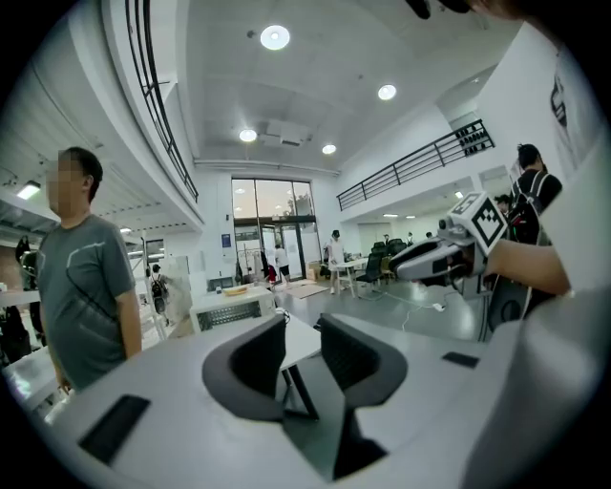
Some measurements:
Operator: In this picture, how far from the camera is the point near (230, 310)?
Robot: From the look of it, the point near (230, 310) is 81 centimetres from the camera.
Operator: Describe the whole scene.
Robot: A wide-angle camera looks over a pale gripper with dark jaws into a bright, high-ceilinged room. A man in a grey T-shirt stands on the left, while an arm on the right is next to a grey device bearing black-and-white square markers. Further back are tables, chairs, more people and tall glass windows, with railed balconies above.
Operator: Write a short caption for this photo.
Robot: Gripper's view of a busy, bright workspace
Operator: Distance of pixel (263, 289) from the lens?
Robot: The distance from the camera to pixel (263, 289) is 78 centimetres.
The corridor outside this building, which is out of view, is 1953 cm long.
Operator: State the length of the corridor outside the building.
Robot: The corridor is 1953 cm long.
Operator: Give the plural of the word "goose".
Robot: Geese
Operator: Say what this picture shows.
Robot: A fisheye view past dark gripper jaws shows a large white room with several people, tables and railed upper levels.
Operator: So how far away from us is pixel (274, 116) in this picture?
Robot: Seen from the camera, pixel (274, 116) lies at a depth of 368 centimetres.
